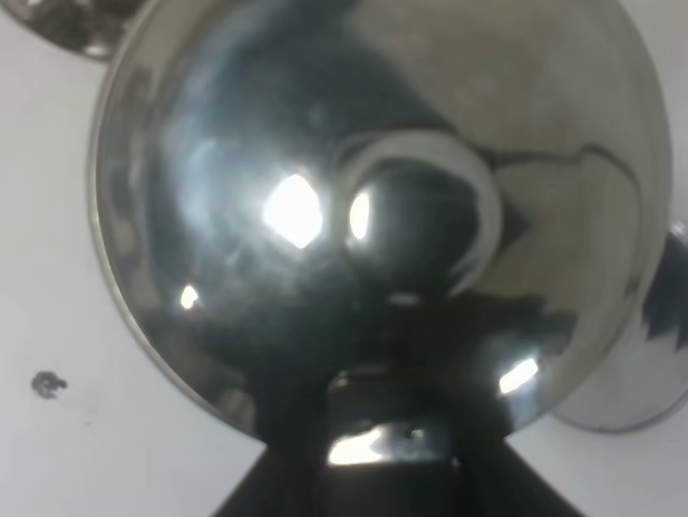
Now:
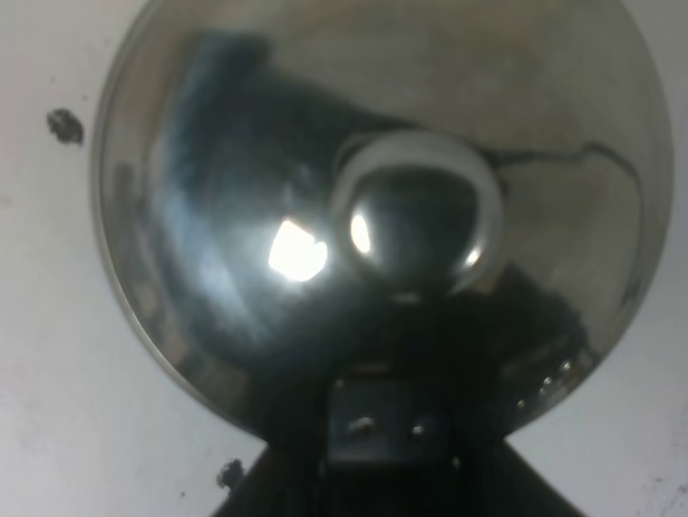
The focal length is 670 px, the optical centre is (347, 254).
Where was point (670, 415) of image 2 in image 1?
out of view
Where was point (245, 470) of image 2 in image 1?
on the gripper
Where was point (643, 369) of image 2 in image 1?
out of view
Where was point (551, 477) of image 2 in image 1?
on the gripper
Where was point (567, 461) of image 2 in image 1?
on the gripper
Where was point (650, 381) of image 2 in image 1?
out of view
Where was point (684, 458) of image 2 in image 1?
out of view
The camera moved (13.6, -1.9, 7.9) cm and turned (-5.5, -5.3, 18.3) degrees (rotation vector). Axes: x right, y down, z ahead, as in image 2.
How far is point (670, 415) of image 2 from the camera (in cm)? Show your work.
Match in image 1: out of view, so can't triangulate
Depth by eye: about 20.6 cm
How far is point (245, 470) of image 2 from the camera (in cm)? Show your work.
Match in image 1: it moves with the camera, so can't triangulate
Depth by eye: about 10.5 cm
